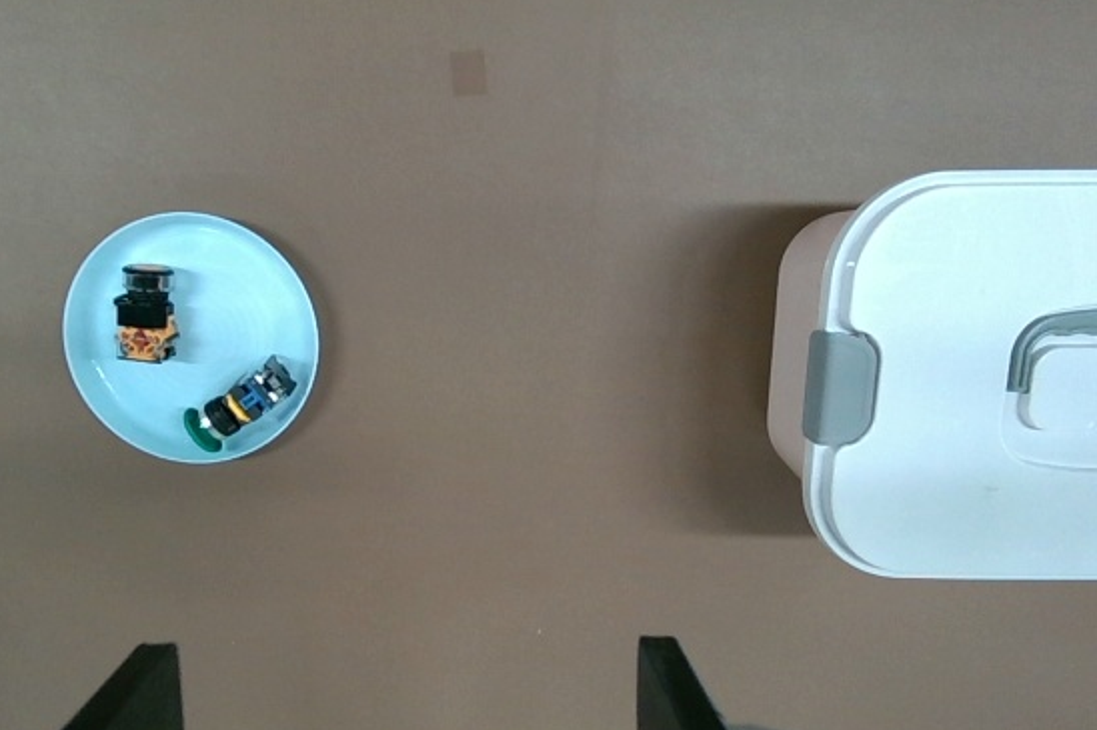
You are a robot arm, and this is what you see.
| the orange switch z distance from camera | 547 millimeters |
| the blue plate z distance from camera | 580 millimeters |
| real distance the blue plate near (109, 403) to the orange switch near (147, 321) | 80 millimeters |
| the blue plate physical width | 187 millimeters |
